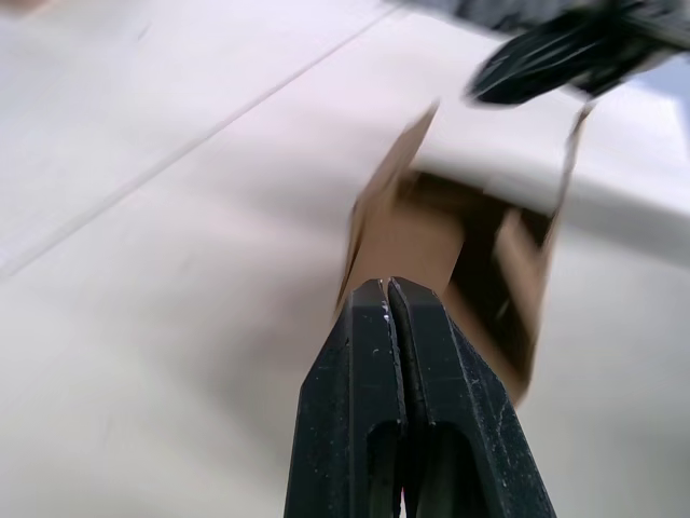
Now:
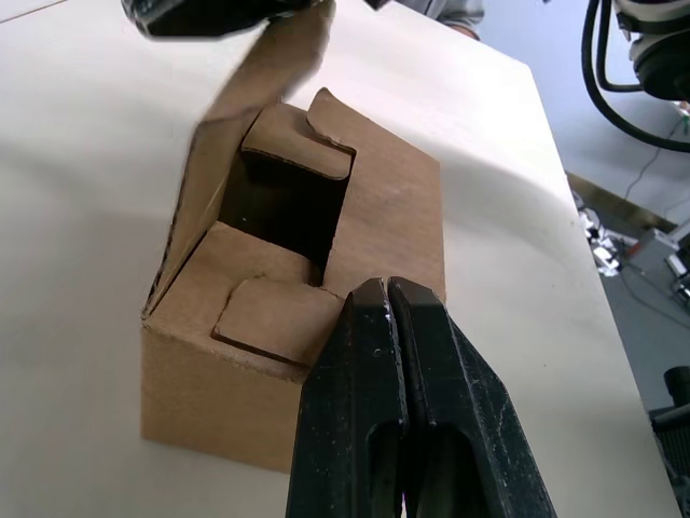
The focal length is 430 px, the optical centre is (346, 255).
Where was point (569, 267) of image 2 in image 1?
out of view
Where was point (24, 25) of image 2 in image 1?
[253, 111]
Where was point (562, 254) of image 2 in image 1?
out of view
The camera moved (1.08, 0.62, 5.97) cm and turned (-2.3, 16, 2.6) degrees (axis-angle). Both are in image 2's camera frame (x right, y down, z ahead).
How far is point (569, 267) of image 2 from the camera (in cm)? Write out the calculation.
Match in image 1: out of view, so can't triangulate
Depth by eye ≈ 24.6 cm
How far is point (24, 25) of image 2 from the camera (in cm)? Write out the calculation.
Match in image 1: (253, 111)
Lens distortion: small
Corrected for the turn = (253, 111) rotated by (2.3, -16, -2.6) degrees = (105, 82)
Parallax in x = 105 - 24 = 81 px
Pixels from centre = 105 - 346 = -241 px
Depth = (focal length × move right - pixels from centre × move ahead) / parallax = (430 × 1.08 - (-241) × 5.97) / 81 = (464.4 - (-1438.77)) / 81 = 1903.17 / 81 = 23.5 cm
